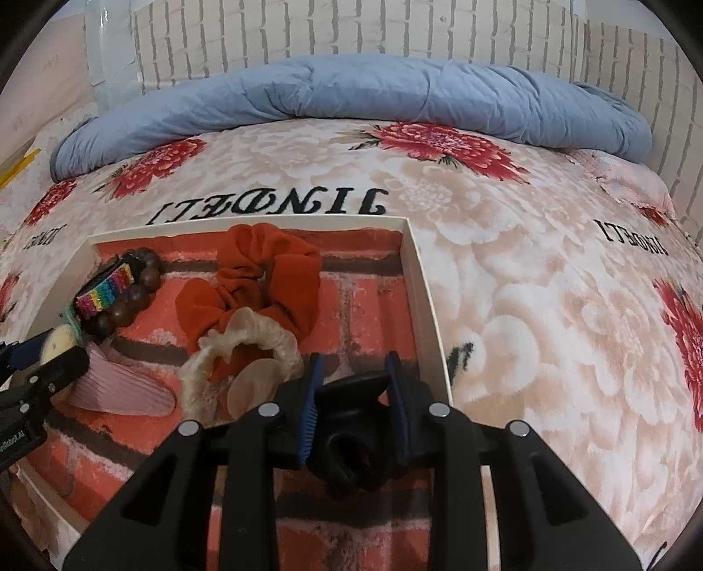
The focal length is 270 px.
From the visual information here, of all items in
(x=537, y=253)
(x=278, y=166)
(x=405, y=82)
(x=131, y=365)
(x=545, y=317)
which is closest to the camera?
(x=131, y=365)

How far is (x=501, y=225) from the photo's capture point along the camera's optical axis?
22.5 centimetres

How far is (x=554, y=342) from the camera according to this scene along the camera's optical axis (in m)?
0.15

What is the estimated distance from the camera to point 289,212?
0.25 meters

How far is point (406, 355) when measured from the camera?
15.1 centimetres

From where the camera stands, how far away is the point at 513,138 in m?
0.46

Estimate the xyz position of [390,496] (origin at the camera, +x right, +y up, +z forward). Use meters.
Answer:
(0.018, -0.099, 0.099)

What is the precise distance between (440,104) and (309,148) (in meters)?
0.30

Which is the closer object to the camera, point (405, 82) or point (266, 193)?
point (266, 193)

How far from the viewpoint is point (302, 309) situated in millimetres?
145

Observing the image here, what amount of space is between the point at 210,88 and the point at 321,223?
22.30 inches

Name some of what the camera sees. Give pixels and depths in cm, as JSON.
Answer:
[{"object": "black clip", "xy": [347, 422], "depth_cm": 9.4}]

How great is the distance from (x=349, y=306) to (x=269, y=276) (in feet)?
0.18

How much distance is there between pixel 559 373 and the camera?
133mm

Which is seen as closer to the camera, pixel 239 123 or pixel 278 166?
pixel 278 166

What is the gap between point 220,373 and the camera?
0.11m

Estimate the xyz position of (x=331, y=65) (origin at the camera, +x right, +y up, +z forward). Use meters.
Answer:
(-0.047, 0.501, 0.455)

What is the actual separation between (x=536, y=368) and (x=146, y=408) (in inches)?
9.40
